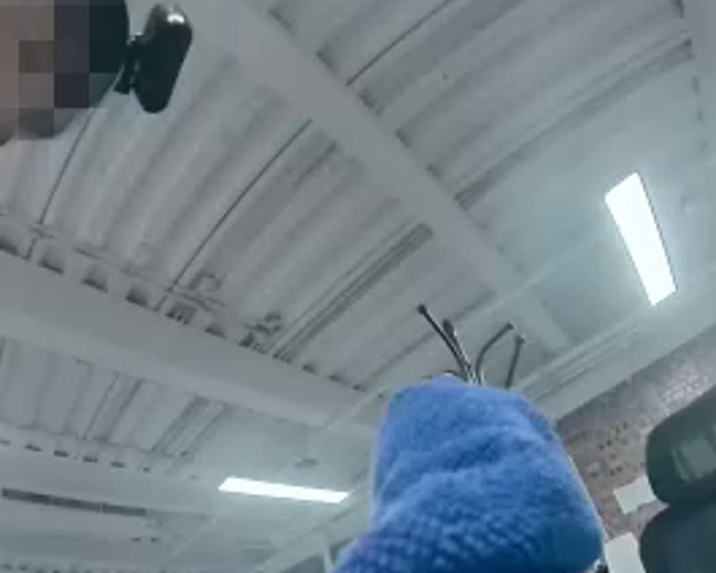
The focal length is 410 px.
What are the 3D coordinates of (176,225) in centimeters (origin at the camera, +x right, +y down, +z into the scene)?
(-87.7, -31.8, 205.6)

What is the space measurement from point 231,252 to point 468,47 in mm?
1473

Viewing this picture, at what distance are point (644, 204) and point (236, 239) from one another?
196.1 centimetres

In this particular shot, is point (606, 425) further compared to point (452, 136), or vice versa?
point (606, 425)

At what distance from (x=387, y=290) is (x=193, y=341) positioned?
1.17 m

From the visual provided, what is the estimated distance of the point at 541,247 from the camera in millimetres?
2477

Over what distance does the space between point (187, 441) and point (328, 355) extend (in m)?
1.45

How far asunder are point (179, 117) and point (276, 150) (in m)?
0.43

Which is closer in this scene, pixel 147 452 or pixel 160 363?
pixel 160 363

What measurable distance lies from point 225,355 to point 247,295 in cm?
39.1

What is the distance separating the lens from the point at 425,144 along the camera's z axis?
2.01 meters

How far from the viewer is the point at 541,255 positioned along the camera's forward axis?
8.233ft

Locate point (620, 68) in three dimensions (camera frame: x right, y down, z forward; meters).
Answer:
(1.203, -1.174, 1.771)

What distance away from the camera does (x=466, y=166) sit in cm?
210.3

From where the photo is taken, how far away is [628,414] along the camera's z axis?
8.755 ft

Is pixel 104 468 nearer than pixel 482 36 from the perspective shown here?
No

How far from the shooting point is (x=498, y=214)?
2.31 m

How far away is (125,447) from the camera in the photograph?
304.0 cm

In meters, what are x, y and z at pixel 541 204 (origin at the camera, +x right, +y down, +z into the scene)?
(1.038, -0.526, 2.287)

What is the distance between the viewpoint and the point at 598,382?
287.1cm

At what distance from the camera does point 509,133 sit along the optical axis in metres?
2.00
